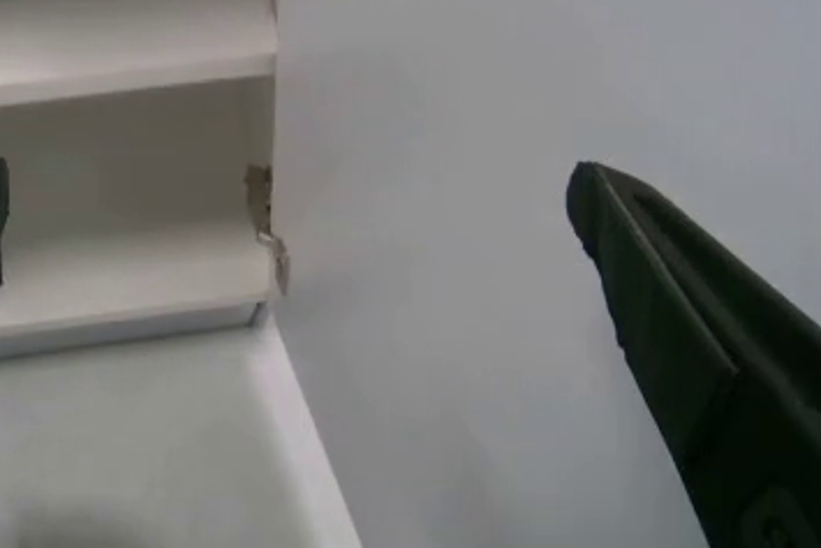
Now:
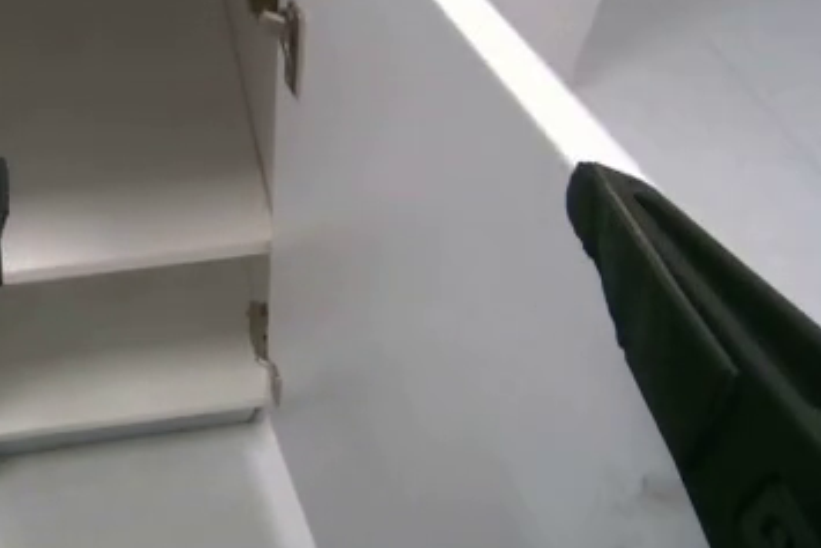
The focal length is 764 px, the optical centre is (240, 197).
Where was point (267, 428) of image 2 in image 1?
[271, 329]
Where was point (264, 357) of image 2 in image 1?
[267, 232]
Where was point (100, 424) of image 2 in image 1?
[68, 321]
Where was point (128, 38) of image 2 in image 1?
out of view
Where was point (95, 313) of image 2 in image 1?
[64, 191]
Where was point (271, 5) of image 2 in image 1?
out of view
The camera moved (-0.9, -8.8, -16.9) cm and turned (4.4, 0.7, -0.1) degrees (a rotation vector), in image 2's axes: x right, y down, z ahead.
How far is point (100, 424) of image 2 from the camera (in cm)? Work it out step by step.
Match in image 1: (68, 321)
Lens distortion: small
With the camera's turn undone = (68, 321) rotated by (-4.4, -0.7, 0.1) degrees = (55, 382)
Parallax in x = 55 - 100 = -45 px
Pixels from centre = 55 - 240 = -185 px
Depth = (focal length · move right - pixels from centre · move ahead) / parallax = (764 · (-0.9) - (-185) · (-16.9)) / (-45) = (-687.6 - 3126.5) / (-45) = -3814.1 / (-45) = 84.8 cm
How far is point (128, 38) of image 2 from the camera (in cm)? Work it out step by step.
Match in image 1: out of view, so can't triangulate
Depth by eye ≈ 80.3 cm
